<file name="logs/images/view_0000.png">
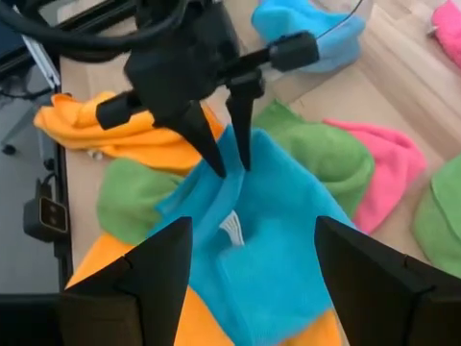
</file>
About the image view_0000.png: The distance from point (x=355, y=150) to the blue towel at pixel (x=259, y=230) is 12.4 centimetres.
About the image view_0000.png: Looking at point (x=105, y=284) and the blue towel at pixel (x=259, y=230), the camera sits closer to point (x=105, y=284).
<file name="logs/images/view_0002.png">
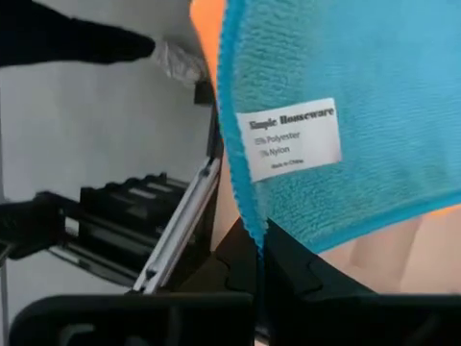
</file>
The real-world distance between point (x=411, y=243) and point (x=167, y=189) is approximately 35.4 centimetres.
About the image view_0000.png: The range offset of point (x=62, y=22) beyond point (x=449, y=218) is 39.2 centimetres.
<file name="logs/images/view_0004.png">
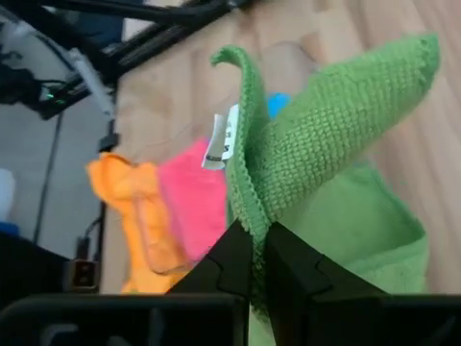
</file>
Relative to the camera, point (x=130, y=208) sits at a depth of 49.3 centimetres.
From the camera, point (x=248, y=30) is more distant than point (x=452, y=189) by 22.1 centimetres.
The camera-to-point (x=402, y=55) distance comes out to 12.6 centimetres.
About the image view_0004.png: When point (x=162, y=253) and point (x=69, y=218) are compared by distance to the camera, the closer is point (x=162, y=253).
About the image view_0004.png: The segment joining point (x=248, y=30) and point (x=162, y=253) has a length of 38.2 centimetres.
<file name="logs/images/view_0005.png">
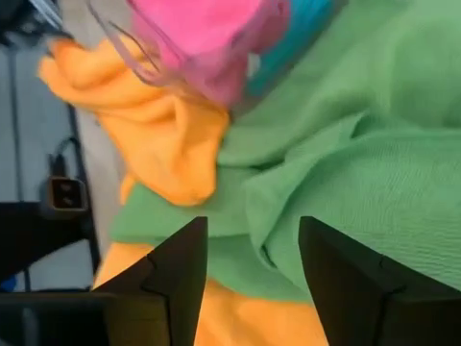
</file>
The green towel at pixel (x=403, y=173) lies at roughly 19.4 centimetres from the camera.
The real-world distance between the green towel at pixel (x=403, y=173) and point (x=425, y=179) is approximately 1.3 centimetres.
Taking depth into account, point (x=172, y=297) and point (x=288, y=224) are 18.4 centimetres apart.
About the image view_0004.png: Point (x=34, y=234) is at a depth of 218.9 centimetres.
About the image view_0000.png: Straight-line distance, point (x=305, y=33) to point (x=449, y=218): 21.1 centimetres.
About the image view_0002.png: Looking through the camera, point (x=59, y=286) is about 185.3 centimetres away.
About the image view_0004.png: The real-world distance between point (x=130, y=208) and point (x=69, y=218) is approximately 179.6 centimetres.
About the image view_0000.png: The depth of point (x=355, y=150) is 30.9 centimetres.
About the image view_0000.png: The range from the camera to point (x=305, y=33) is 21.4 centimetres.
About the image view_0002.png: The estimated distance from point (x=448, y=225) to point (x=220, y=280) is 27.2 centimetres.
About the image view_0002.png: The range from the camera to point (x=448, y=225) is 26.0 centimetres.
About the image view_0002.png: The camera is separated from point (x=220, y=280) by 6.3 centimetres.
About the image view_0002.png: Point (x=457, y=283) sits 26.4 centimetres from the camera.
